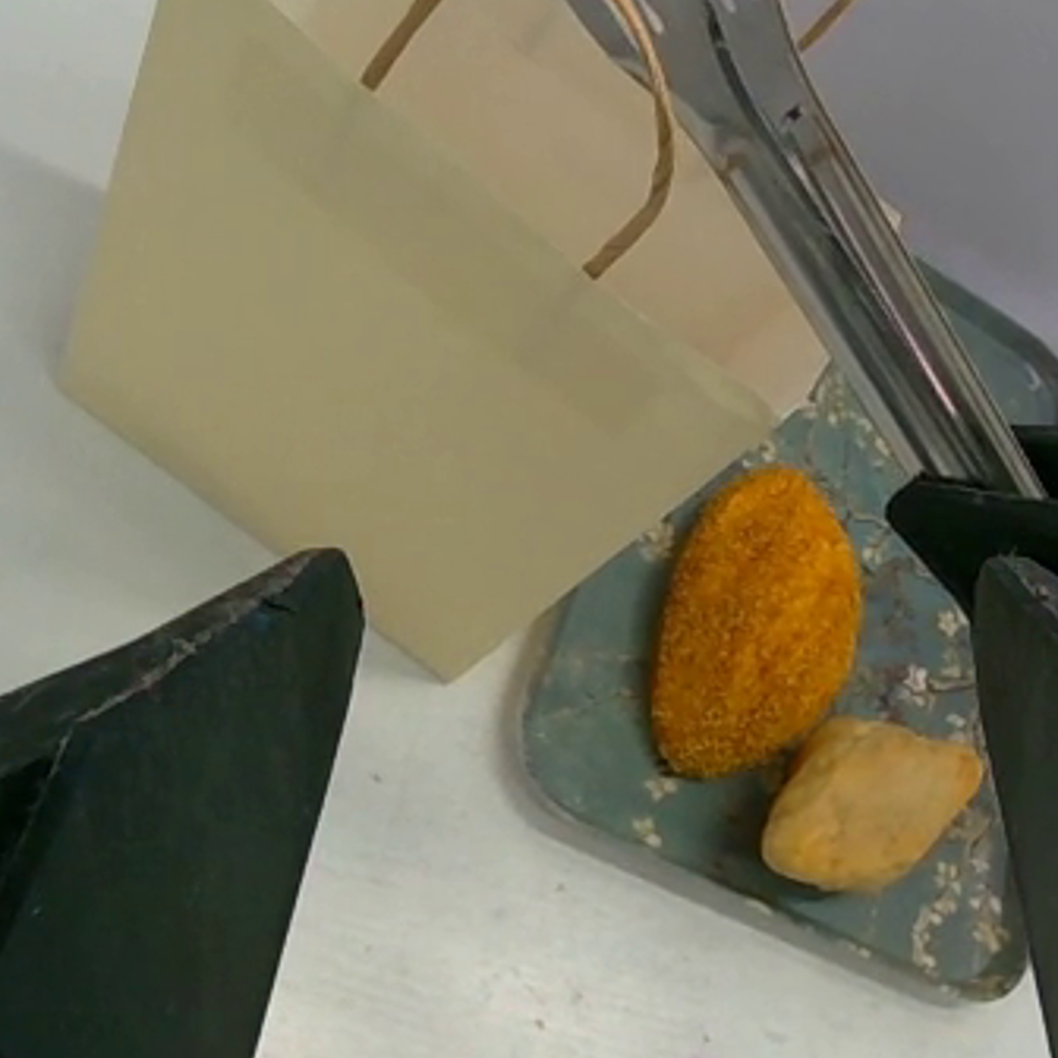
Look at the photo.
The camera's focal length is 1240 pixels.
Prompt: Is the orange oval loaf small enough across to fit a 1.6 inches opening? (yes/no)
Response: No.

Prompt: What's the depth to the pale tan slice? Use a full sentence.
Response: The camera sees the pale tan slice at a depth of 22.8 inches.

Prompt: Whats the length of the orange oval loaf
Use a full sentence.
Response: Lengthwise, the orange oval loaf comes in at around 6.2 inches.

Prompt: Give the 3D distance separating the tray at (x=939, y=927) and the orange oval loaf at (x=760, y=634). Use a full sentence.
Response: The real-world distance between the tray at (x=939, y=927) and the orange oval loaf at (x=760, y=634) is approximately 7.6 inches.

